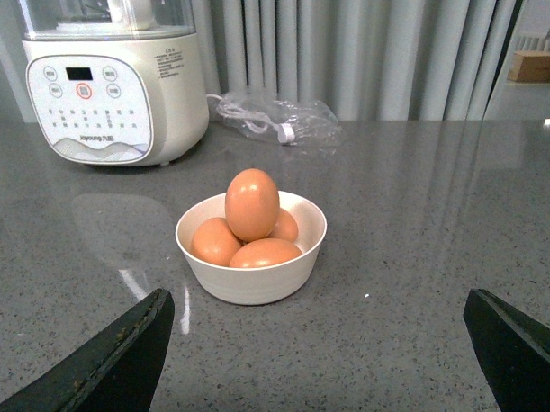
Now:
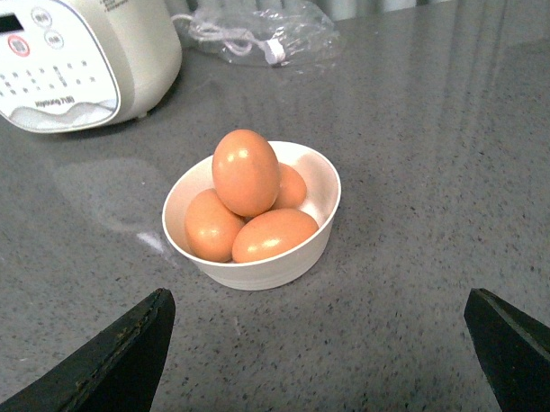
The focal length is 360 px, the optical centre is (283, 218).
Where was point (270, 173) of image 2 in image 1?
[272, 206]
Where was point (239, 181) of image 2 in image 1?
[246, 207]
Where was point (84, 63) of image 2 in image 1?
[131, 112]
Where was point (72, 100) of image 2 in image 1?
[112, 139]
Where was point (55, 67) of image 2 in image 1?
[106, 111]
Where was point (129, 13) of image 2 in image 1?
[176, 83]
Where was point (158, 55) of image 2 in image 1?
[191, 118]
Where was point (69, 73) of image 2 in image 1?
[117, 117]
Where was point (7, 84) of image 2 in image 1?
[63, 118]
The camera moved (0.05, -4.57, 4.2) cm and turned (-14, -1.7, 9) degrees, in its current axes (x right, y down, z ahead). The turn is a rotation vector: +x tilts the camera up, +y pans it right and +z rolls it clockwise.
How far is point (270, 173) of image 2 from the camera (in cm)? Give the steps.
Same point in image 1: (272, 206)
Lens distortion: small
Corrected for the turn = (272, 206) rotated by (14, 1.7, -9) degrees = (274, 117)
Shift in y = 117 - 173 = -56 px
Pixels from centre = 117 - 218 = -101 px
Depth = (focal length * move down - pixels from centre * move ahead) / shift = (360 * (-4.57) - (-101) * 4.2) / (-56) = (-1645.2 - (-424.2)) / (-56) = -1221 / (-56) = 21.8 cm
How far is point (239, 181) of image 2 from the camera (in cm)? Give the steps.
Same point in image 1: (246, 207)
Lens distortion: small
Corrected for the turn = (246, 207) rotated by (14, 1.7, -9) degrees = (247, 122)
Shift in y = 122 - 181 = -59 px
Pixels from centre = 122 - 218 = -96 px
Depth = (focal length * move down - pixels from centre * move ahead) / shift = (360 * (-4.57) - (-96) * 4.2) / (-59) = (-1645.2 - (-403.2)) / (-59) = -1242 / (-59) = 21.1 cm
